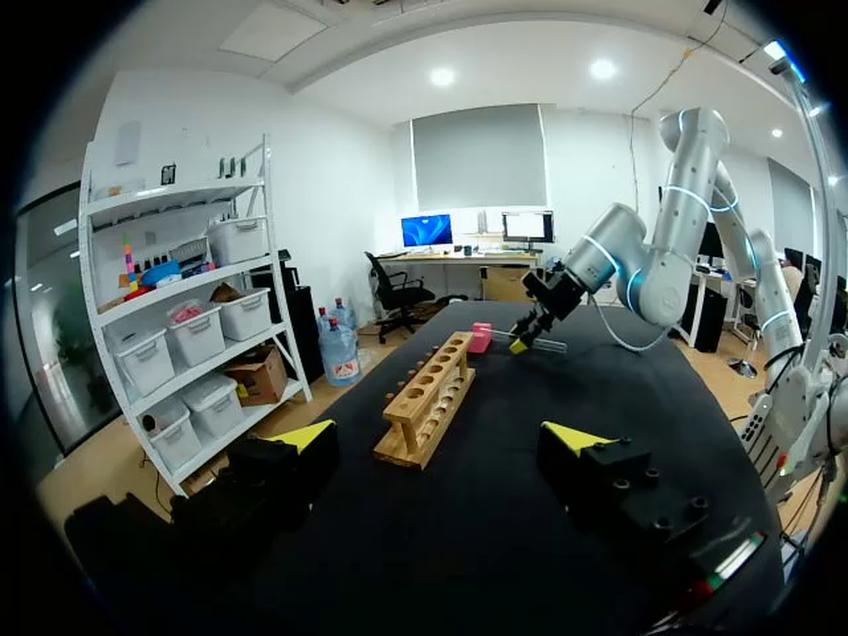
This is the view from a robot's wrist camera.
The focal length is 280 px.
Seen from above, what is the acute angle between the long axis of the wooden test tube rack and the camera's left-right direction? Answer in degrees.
65 deg.
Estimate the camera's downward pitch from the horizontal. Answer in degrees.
18 deg.
